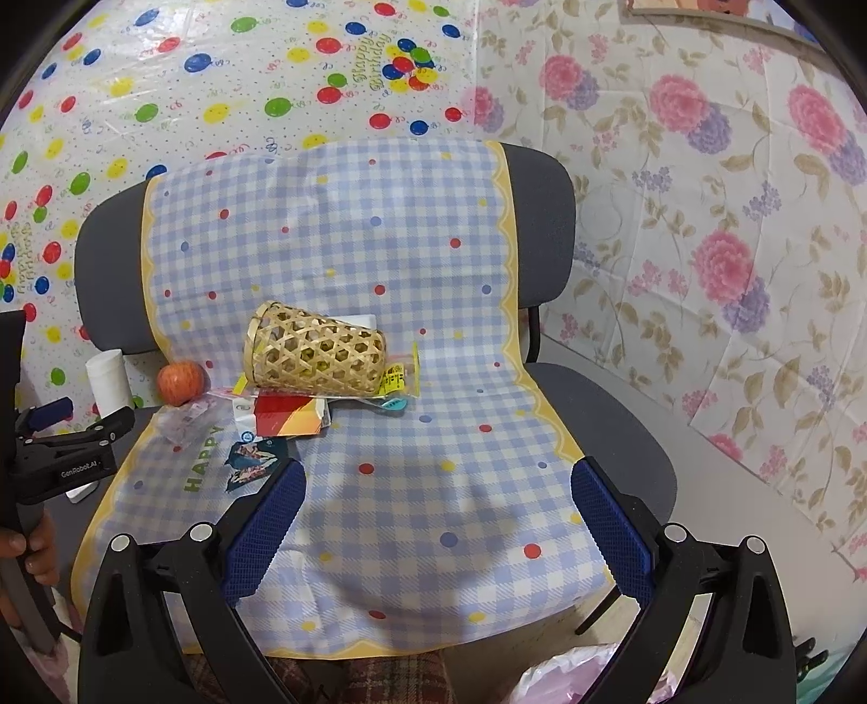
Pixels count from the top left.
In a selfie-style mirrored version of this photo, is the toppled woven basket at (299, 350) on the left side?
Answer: no
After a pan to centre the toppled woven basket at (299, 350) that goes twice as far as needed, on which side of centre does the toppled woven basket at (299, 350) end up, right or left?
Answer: right
